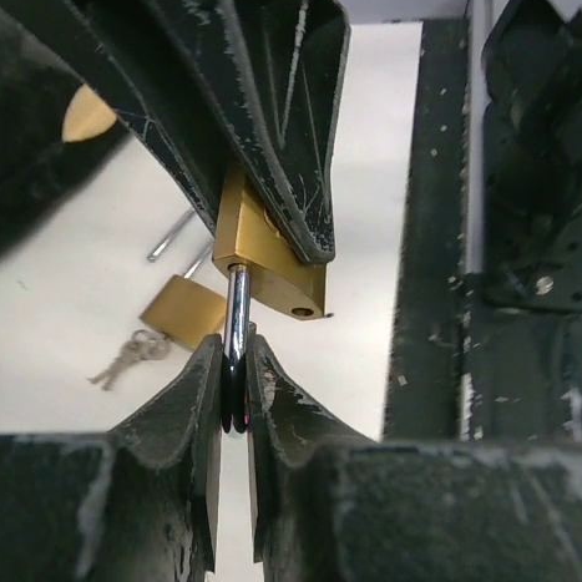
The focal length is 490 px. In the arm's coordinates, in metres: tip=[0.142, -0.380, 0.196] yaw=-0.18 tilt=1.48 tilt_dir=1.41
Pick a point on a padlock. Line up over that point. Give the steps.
Padlock: at (186, 310)
Where the gripper would land: (234, 344)
Offset right in the image ~ -0.073 m
Offset up in the image ~ 0.115 m
Image right, in the arm's axes = (cos(yaw), sin(yaw)) = (cos(-0.18), sin(-0.18)) = (0.984, -0.179)
Image up, in the arm's axes = (-sin(yaw), cos(yaw)) = (0.179, 0.984)
Move = offset right * image right + offset up * image up = -0.073 * (0.984, -0.179) + 0.115 * (0.179, 0.984) = (-0.051, 0.126) m
Goal = tip + move = (0.142, -0.380) + (-0.051, 0.126) = (0.091, -0.254) m
Length of the move = sqrt((-0.051)**2 + 0.126**2) = 0.136 m
Lined up to begin with (within 0.02 m)? 0.136 >= 0.02, so no
